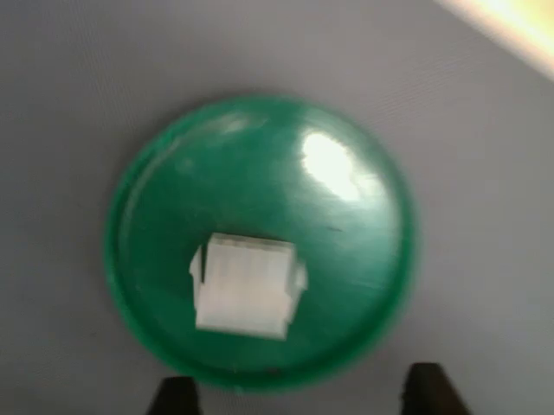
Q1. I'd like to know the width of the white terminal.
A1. 33mm.

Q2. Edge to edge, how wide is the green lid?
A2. 97mm.

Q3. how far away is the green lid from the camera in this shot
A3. 166mm.

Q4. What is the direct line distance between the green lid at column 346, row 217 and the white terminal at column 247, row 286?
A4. 38mm.

